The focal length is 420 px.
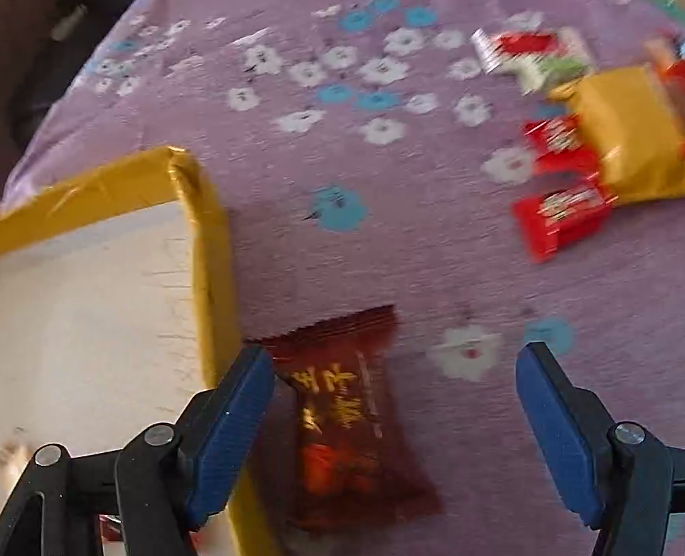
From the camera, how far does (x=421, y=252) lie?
6.91 inches

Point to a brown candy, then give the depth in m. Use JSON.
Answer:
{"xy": [347, 419], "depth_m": 0.126}

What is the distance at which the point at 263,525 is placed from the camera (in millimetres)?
122

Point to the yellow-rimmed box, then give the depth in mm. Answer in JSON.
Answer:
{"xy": [211, 228], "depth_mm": 169}

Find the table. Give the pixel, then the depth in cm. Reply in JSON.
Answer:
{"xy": [415, 235], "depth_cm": 17.9}

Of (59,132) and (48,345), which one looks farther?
(59,132)

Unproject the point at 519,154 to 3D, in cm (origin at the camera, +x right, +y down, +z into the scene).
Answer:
(8.6, -6.0, 18.6)

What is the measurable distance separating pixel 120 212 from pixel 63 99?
0.221 m

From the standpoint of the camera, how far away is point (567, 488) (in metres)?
0.069

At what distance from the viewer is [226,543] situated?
134 mm

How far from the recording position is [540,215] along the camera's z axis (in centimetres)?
16.2

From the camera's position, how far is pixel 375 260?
17.9 cm

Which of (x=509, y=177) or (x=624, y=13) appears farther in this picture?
(x=624, y=13)

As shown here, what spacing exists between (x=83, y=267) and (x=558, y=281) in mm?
239

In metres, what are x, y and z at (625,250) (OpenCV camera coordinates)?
(0.123, -0.010, 0.153)

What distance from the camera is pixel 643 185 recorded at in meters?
0.150

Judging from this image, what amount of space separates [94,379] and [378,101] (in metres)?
0.209

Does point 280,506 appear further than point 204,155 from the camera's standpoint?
No

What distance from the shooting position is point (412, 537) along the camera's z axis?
0.128m

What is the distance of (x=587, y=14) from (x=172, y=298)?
0.323 meters
